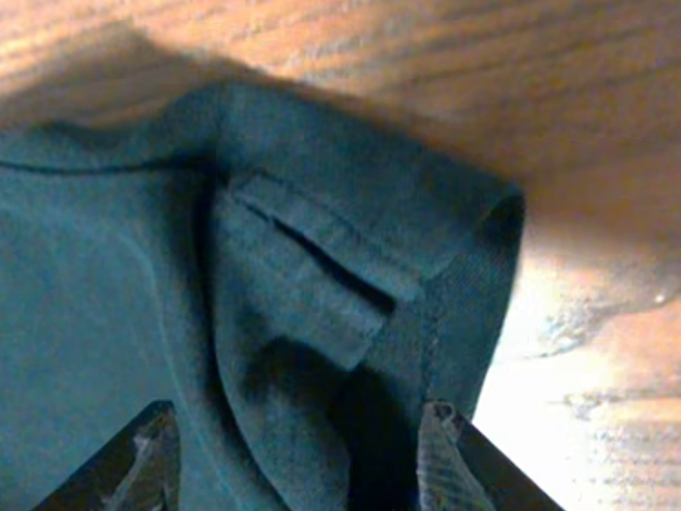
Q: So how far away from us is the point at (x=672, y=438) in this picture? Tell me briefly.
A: The camera is separated from the point at (x=672, y=438) by 13.1 cm.
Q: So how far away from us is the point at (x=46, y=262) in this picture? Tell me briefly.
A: The camera is separated from the point at (x=46, y=262) by 15.1 cm.
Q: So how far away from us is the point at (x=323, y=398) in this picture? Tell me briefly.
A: The camera is separated from the point at (x=323, y=398) by 14.2 cm.
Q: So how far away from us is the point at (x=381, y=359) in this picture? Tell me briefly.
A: The camera is separated from the point at (x=381, y=359) by 14.0 cm.
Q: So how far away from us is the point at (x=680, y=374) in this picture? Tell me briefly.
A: The camera is separated from the point at (x=680, y=374) by 12.8 cm.
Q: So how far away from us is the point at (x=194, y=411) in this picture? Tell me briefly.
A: The camera is separated from the point at (x=194, y=411) by 14.1 cm.
